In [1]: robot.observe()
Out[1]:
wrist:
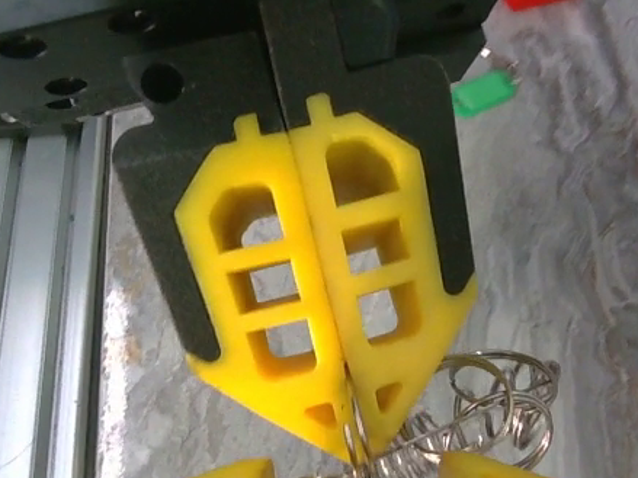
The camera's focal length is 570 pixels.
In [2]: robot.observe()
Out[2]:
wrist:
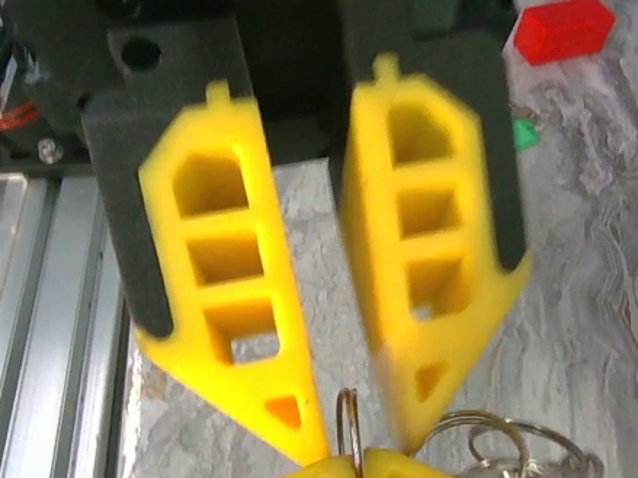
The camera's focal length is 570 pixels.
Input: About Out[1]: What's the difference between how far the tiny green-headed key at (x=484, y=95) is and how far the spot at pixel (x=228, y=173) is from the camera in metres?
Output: 0.266
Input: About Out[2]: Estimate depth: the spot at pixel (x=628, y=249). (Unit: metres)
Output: 0.317
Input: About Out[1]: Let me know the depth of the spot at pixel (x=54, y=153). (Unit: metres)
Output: 0.334
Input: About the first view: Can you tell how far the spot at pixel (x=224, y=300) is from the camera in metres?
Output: 0.092
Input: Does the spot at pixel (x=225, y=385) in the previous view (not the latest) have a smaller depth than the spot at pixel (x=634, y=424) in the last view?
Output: yes
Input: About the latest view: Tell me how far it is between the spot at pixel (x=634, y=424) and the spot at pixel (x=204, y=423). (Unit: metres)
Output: 0.204
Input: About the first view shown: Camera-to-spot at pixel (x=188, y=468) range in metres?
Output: 0.254
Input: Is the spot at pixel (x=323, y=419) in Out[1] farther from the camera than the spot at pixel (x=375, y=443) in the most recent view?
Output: no
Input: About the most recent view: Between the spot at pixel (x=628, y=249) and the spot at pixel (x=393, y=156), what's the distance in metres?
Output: 0.273
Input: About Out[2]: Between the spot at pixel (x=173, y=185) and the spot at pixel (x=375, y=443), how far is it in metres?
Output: 0.200
